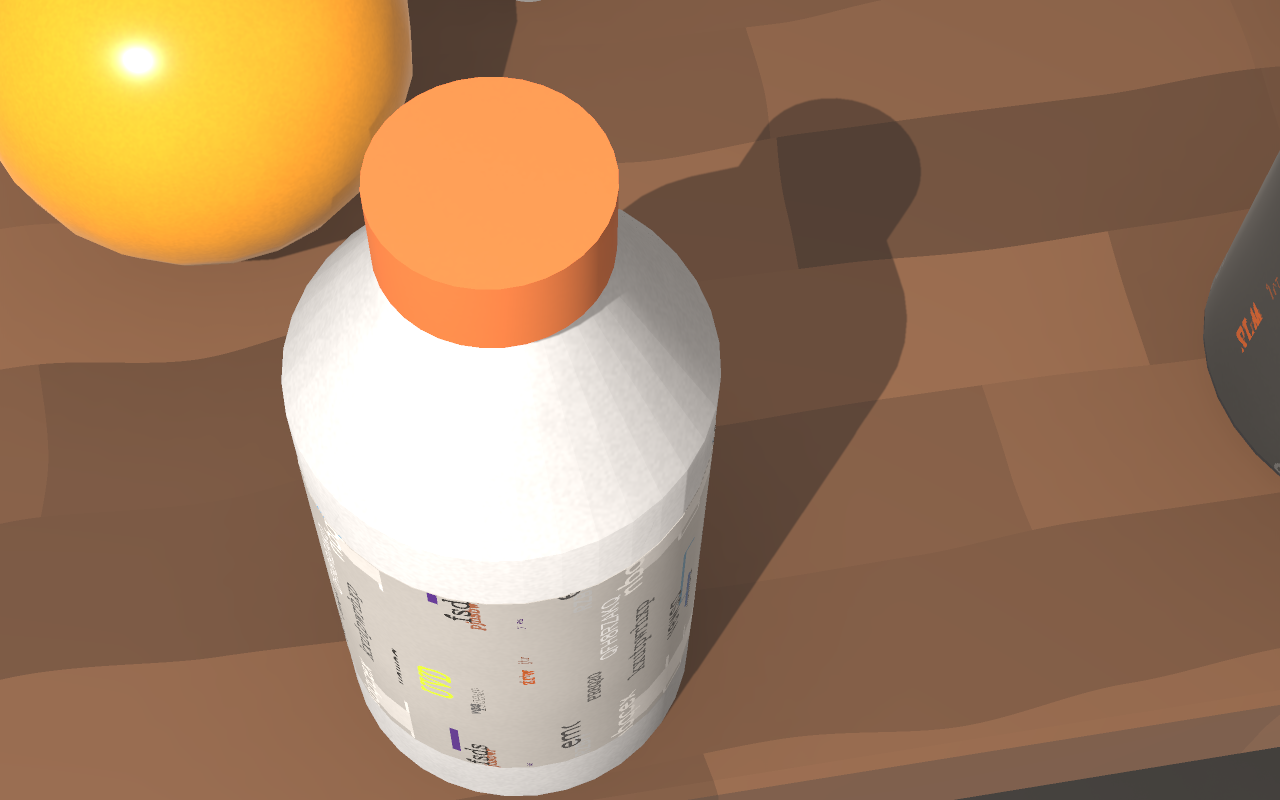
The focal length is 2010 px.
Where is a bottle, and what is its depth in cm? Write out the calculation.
Location: (506, 441)
Endpoints: (306, 490), (720, 378)
Size in pixels = sqrt((720 - 306)**2 + (490 - 378)**2) = 429 px
Real size ~ 5.7 cm
Depth = focal length * real size / size in pixels = 2010 * 5.7 / 429 = 26.7 cm
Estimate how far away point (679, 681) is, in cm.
34.7
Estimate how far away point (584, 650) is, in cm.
28.8
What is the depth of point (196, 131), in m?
0.335
